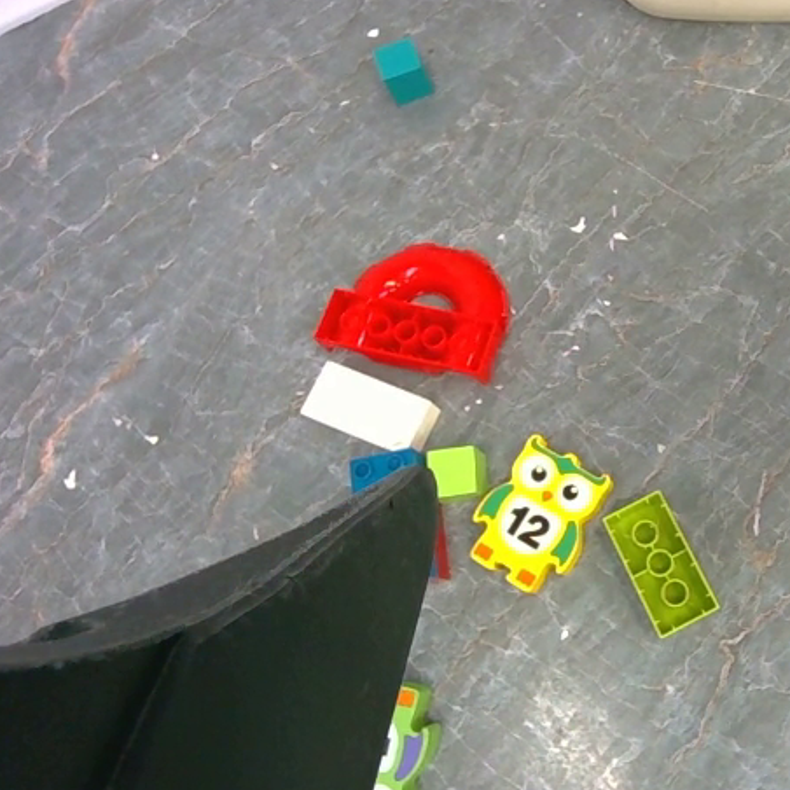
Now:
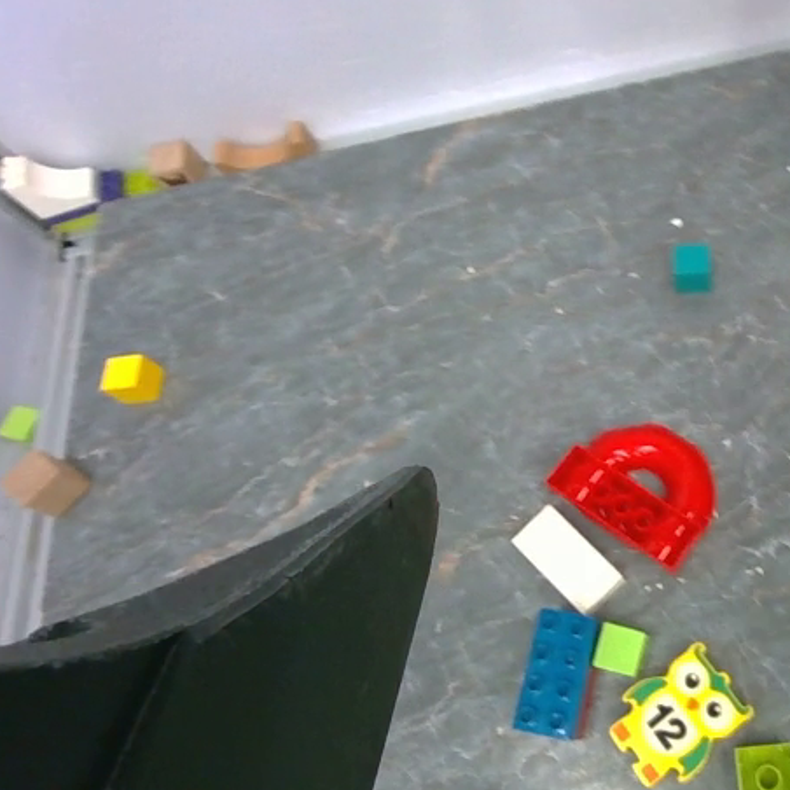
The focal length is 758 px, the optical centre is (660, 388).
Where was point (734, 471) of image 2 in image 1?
[518, 261]
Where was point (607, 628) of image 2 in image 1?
[432, 456]
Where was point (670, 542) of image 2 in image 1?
[472, 350]
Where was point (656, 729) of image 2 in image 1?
[518, 534]
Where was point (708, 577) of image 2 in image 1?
[525, 373]
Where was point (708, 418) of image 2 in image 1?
[474, 220]
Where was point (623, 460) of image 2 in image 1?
[394, 290]
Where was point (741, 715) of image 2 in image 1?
[600, 487]
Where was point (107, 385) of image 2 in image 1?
out of view
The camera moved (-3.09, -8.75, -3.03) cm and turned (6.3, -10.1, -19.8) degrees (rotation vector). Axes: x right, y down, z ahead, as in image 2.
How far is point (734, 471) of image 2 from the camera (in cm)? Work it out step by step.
Match in image 1: (518, 261)
Lens distortion: small
Corrected for the turn = (518, 261) rotated by (-6.3, 10.1, 19.8) degrees = (688, 328)
Disparity in y = 328 − 471 = -143 px
Pixels from centre = 328 − 388 = -60 px
Depth = (focal length × move down − pixels from centre × move ahead) / disparity = (758 × (-8.75) − (-60) × (-3.03)) / (-143) = (-6632.5 − 181.8) / (-143) = -6814.3 / (-143) = 47.7 cm
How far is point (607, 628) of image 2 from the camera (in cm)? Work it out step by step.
Match in image 1: (432, 456)
Lens distortion: small
Corrected for the turn = (432, 456) rotated by (-6.3, 10.1, 19.8) degrees = (545, 478)
Disparity in y = 478 − 628 = -150 px
Pixels from centre = 478 − 388 = 90 px
Depth = (focal length × move down − pixels from centre × move ahead) / disparity = (758 × (-8.75) − 90 × (-3.03)) / (-150) = (-6632.5 − (-272.7)) / (-150) = -6359.8 / (-150) = 42.4 cm
